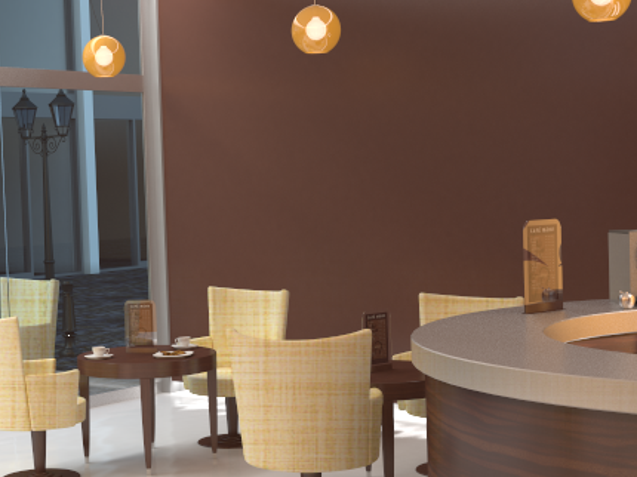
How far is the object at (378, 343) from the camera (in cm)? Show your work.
Edge pixels: (369, 312), (373, 369)
Physical size ≈ 30.8 cm
Size in pixels = sqrt((373 - 369)^2 + (369 - 312)^2) = 57 px
Focal length ≈ 1310 px
Depth = focal length * physical size / size in pixels = 1310 * 30.8 / 57 = 707.9 cm
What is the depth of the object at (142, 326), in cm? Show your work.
Edge pixels: (138, 299), (140, 346)
Physical size ≈ 29.4 cm
Size in pixels = sqrt((140 - 138)^2 + (346 - 299)^2) = 47 px
Depth = focal length * physical size / size in pixels = 1310 * 29.4 / 47 = 819.4 cm
